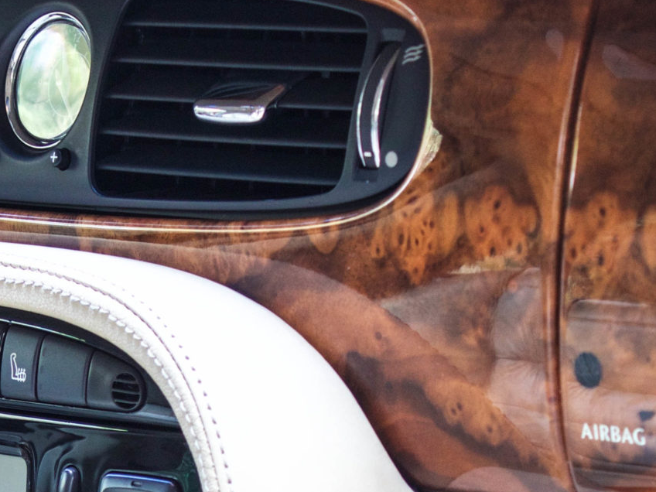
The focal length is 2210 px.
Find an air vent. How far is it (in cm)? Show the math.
Position in the image: (237, 83)
Endpoints: (98, 122), (358, 73)
Size in the image = √((358 − 98)² + (122 − 73)²) = 265 px
Physical size ≈ 9.6 cm
Distance = focal length × physical size / size in the image = 2210 × 9.6 / 265 = 80.1 cm
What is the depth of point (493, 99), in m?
0.740
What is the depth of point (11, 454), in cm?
80.8
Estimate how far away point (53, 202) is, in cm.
83.7
